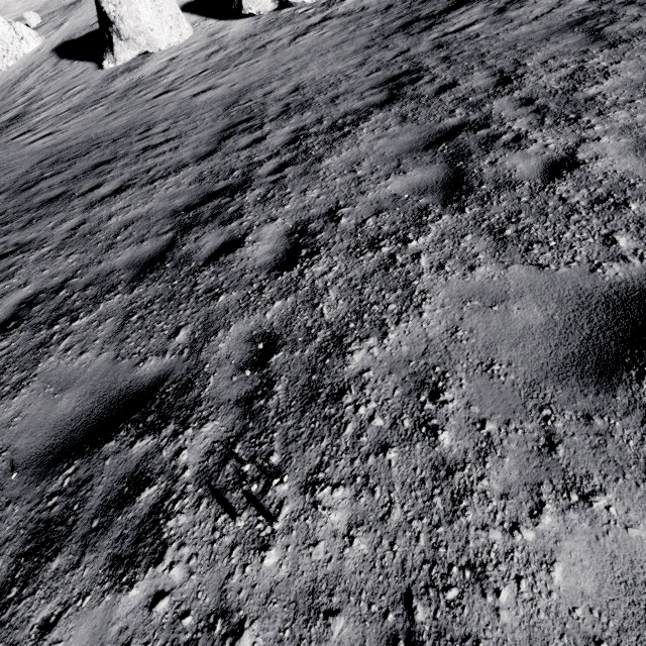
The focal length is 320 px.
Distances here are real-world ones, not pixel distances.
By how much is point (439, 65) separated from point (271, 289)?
26.2ft

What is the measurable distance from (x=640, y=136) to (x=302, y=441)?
5085 millimetres

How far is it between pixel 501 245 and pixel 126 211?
642 centimetres

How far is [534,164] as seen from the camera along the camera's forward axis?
3.89 m

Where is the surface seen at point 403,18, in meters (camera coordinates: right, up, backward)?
(3.09, 11.71, -12.43)

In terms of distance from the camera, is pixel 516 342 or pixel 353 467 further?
pixel 516 342

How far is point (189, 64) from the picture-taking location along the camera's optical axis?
16188 mm

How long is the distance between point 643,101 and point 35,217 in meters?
11.1

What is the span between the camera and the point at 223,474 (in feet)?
7.23

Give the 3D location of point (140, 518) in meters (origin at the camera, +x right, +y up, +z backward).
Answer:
(-1.22, -1.30, -2.15)

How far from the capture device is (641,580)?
4.72 ft

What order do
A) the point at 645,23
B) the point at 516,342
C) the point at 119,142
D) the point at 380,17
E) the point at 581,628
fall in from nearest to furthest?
1. the point at 581,628
2. the point at 516,342
3. the point at 645,23
4. the point at 119,142
5. the point at 380,17

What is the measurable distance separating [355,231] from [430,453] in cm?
263

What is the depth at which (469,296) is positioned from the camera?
8.97 feet

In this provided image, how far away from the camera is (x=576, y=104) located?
4.70 meters

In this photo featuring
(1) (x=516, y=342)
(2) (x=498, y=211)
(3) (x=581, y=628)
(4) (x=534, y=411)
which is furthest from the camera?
(2) (x=498, y=211)

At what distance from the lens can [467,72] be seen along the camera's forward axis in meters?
6.91

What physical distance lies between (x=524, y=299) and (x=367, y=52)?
448 inches

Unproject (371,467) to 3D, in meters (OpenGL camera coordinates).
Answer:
(0.30, -0.90, -2.01)

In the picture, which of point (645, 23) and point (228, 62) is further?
point (228, 62)

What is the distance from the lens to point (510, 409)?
2045mm

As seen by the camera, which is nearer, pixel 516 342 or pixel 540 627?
pixel 540 627

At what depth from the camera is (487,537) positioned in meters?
1.66
